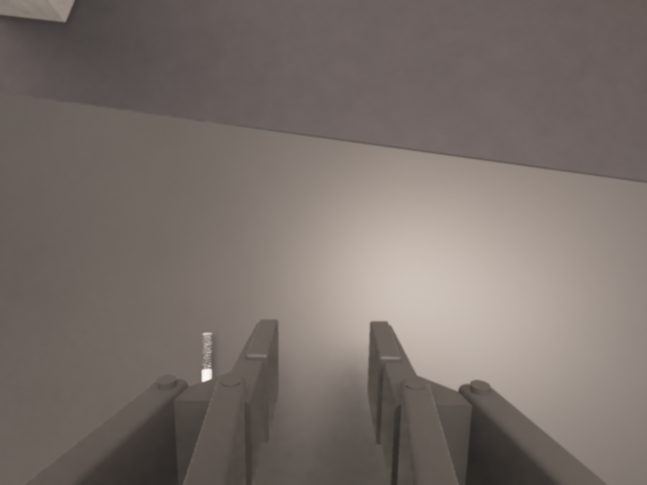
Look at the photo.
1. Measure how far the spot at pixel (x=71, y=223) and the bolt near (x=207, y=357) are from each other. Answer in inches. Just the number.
3.8
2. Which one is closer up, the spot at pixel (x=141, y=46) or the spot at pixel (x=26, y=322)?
spot at pixel (x=26, y=322)
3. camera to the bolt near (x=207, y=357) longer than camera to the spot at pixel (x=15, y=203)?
no
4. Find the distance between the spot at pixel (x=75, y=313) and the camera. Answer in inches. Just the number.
8.1
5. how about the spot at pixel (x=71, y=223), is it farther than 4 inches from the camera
yes
